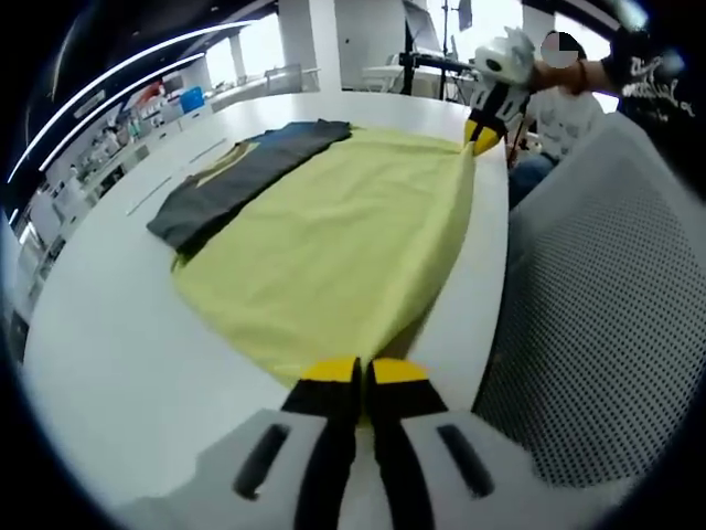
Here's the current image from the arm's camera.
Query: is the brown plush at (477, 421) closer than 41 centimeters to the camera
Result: Brown plush not visible
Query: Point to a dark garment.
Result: (231, 177)
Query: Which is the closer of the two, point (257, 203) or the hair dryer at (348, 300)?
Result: No hair dryer in view
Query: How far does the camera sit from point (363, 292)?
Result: Around 15.8 centimeters
